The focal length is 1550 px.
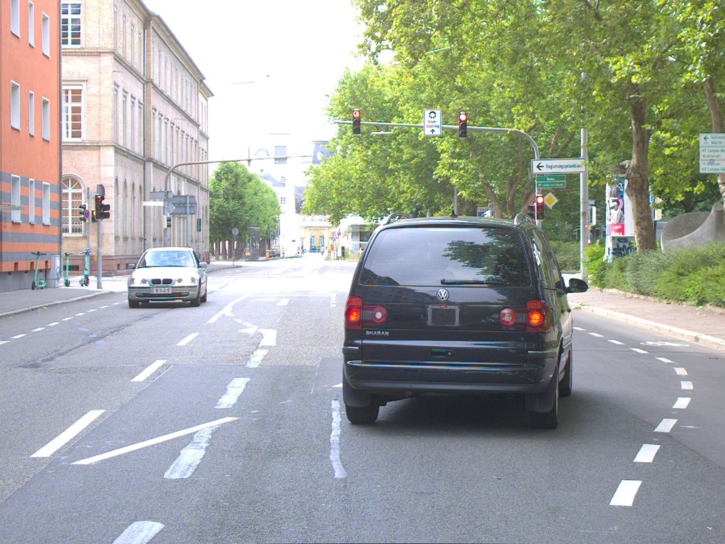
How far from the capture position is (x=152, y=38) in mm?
78921

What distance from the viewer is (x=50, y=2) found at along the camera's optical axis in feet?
161

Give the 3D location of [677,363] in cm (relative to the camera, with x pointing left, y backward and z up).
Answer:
(-408, -2008, -118)

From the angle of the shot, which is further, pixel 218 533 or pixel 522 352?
pixel 522 352

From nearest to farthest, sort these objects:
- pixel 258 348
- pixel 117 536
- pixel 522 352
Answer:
pixel 117 536, pixel 522 352, pixel 258 348

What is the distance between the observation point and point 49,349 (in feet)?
75.0

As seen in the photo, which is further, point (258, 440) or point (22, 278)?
point (22, 278)

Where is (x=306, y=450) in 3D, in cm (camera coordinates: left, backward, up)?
(41, -1147, -131)

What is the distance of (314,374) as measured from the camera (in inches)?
707

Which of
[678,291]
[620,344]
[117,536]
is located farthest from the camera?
[678,291]

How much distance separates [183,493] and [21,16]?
3702 centimetres

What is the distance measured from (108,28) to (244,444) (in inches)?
2389

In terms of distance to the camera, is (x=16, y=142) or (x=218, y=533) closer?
(x=218, y=533)

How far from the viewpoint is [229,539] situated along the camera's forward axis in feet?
26.5

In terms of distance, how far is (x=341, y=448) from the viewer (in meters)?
11.6

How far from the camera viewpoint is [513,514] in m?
8.84

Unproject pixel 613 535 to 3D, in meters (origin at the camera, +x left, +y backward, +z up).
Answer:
(-1.34, -8.29, -1.40)

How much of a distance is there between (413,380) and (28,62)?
3605 centimetres

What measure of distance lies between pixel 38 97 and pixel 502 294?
37.5 metres

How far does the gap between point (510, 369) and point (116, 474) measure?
320cm

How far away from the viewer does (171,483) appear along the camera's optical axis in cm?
990

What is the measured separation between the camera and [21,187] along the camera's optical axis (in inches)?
1756

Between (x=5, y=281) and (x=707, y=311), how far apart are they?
20961 millimetres
